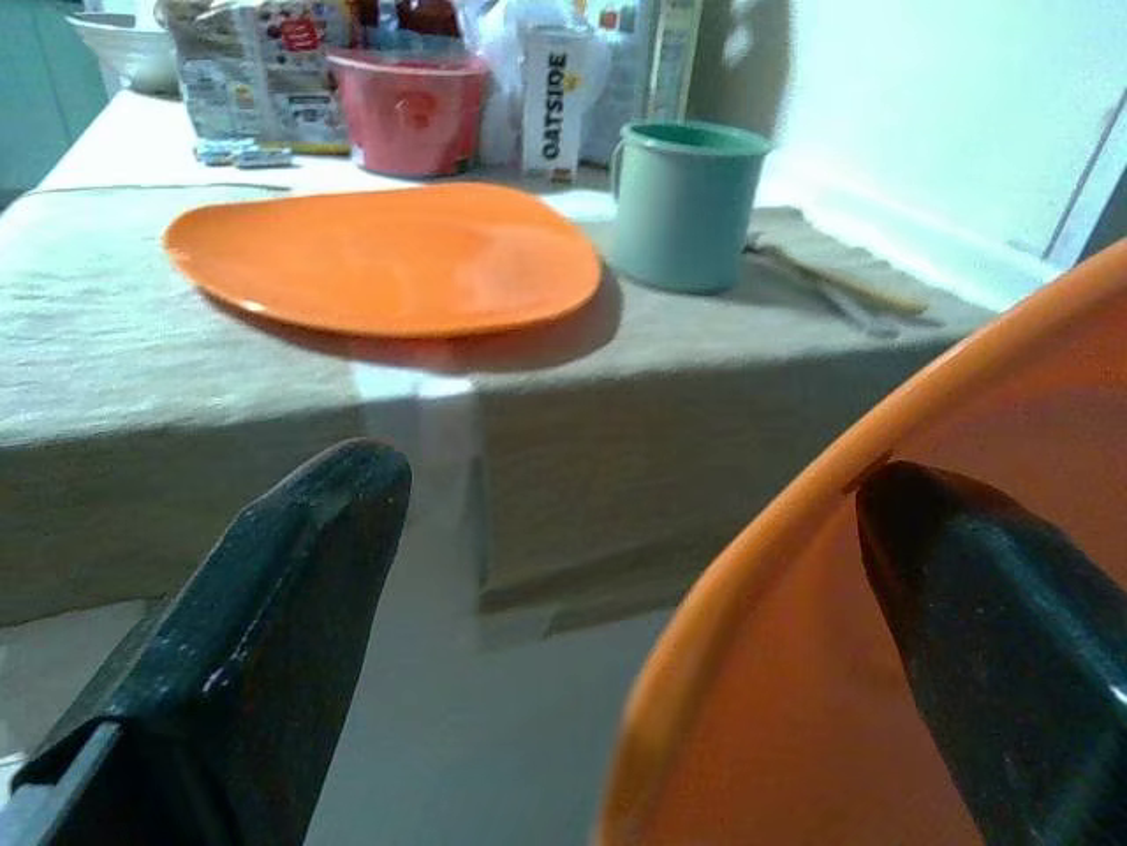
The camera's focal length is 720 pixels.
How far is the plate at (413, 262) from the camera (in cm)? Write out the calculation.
Real span ≈ 22.2 cm
Edge pixels: (192, 281), (594, 248)
Span in the image = √((594 - 192)² + (281 - 248)²) = 403 px
Distance from the camera = focal length × real span / span in the image = 720 × 22.2 / 403 = 39.7 cm
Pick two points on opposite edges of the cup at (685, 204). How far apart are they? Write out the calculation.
Real span ≈ 8.3 cm
Edge pixels: (613, 186), (748, 220)
Span in the image = √((748 - 613)² + (220 - 186)²) = 139 px
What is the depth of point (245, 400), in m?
0.284
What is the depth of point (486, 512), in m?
0.353
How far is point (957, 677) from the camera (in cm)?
7.5
